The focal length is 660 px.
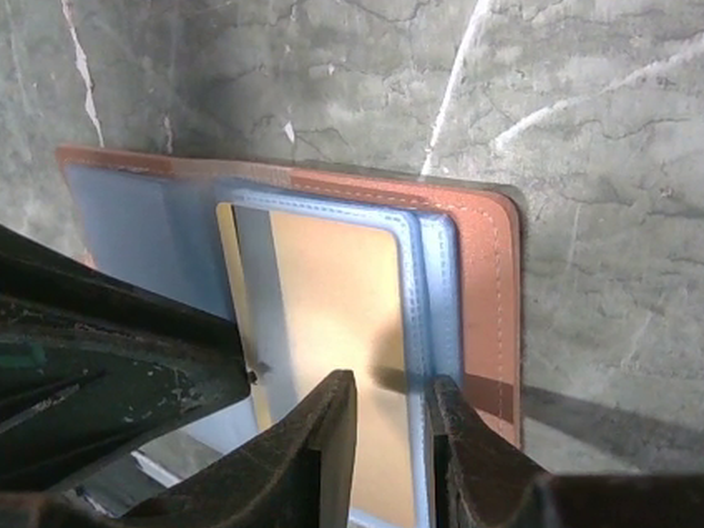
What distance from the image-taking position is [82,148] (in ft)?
0.73

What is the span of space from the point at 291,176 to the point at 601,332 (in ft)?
0.27

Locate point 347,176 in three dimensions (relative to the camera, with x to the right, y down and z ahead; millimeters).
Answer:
(-1, -19, 149)

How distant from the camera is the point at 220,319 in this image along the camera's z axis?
0.18 metres

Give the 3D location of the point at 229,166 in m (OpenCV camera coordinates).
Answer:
(-0.031, -0.025, 0.176)

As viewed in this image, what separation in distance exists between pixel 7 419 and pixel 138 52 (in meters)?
0.10

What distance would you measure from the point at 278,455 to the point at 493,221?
63 millimetres

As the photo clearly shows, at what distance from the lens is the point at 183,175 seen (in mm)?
188

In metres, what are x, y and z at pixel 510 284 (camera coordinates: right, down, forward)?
(0.032, 0.004, 0.130)

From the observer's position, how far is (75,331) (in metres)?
0.15

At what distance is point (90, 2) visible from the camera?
0.618ft

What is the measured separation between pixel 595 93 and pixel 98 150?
0.529 feet

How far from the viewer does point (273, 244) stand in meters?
0.16

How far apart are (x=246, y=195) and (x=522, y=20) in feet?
0.27

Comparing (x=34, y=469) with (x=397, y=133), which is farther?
(x=34, y=469)

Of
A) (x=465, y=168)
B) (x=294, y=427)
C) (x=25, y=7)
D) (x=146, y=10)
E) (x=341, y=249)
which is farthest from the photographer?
(x=25, y=7)

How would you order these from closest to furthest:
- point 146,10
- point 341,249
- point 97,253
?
point 341,249 < point 146,10 < point 97,253

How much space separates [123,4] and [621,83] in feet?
0.44

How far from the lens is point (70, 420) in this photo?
16.3 cm

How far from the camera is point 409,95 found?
5.17 inches

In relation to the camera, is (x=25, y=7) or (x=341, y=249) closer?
(x=341, y=249)

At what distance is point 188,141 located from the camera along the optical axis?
18.5cm

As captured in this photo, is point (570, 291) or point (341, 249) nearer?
point (570, 291)
